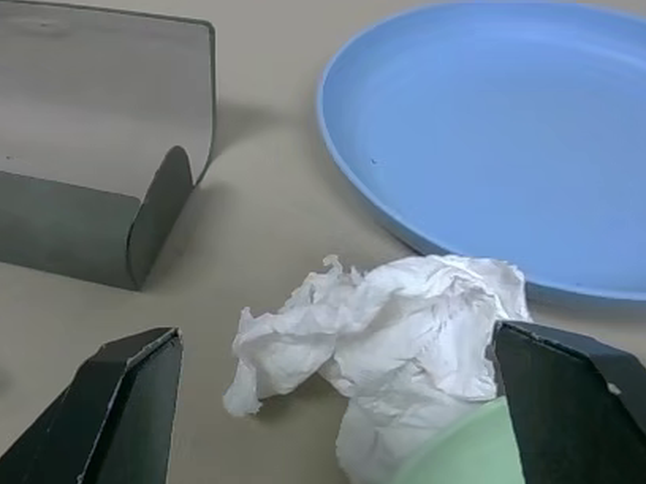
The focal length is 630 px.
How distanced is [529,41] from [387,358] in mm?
228

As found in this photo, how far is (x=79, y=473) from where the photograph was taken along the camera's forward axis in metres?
0.060

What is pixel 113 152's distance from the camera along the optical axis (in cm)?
26.1

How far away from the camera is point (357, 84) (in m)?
0.284

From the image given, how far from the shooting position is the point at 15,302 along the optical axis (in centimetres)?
20.6

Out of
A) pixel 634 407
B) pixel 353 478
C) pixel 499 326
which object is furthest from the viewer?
pixel 353 478

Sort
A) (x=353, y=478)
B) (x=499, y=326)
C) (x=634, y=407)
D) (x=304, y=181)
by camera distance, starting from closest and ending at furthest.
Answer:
(x=634, y=407) → (x=499, y=326) → (x=353, y=478) → (x=304, y=181)

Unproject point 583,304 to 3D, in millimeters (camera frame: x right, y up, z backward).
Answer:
(83, -20, -207)

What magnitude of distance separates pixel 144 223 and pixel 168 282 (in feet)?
0.074

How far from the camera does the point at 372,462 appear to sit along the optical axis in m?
0.160

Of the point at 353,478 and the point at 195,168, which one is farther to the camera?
the point at 195,168

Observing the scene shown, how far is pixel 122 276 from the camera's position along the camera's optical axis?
0.674 feet

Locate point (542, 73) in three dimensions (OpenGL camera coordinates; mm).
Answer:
(104, 80, -311)

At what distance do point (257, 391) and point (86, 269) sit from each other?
0.078m

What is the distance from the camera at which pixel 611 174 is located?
0.873 feet

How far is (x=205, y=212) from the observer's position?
9.34 inches

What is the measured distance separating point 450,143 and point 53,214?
16.3 centimetres

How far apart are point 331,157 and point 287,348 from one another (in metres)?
0.115

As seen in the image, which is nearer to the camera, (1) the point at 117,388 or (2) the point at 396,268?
(1) the point at 117,388

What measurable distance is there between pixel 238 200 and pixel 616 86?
190mm

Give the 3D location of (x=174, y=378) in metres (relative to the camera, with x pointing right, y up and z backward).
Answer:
(-0.023, -0.022, -0.096)

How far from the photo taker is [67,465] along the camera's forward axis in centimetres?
6.1

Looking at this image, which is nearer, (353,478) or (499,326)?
(499,326)
